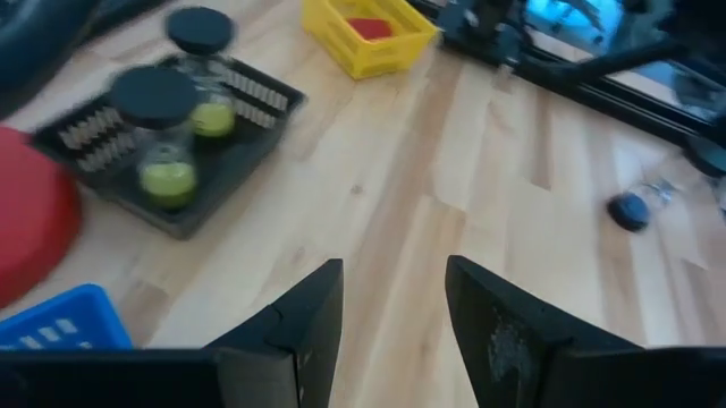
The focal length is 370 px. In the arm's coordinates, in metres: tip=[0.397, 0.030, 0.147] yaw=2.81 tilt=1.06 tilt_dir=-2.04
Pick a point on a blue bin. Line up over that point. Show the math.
Blue bin: at (74, 322)
Where the gripper would land: (324, 396)
Offset right in the picture ≈ -0.134 m
Offset up in the picture ≈ 0.017 m
Picture right, in the arm's axes = (cos(yaw), sin(yaw)) = (cos(2.81), sin(2.81)) = (-0.946, 0.326)
Picture up, in the arm's axes = (-sin(yaw), cos(yaw)) = (-0.326, -0.946)
Move = offset right × picture right + offset up × picture up = -0.134 × (-0.946, 0.326) + 0.017 × (-0.326, -0.946) = (0.121, -0.060) m
New position = tip + move = (0.397, 0.030) + (0.121, -0.060) = (0.518, -0.030) m
Length of the move = √(0.121² + (-0.060)²) = 0.135 m
Lined up before moving (within 0.02 m)? 0.135 ≥ 0.02, so no
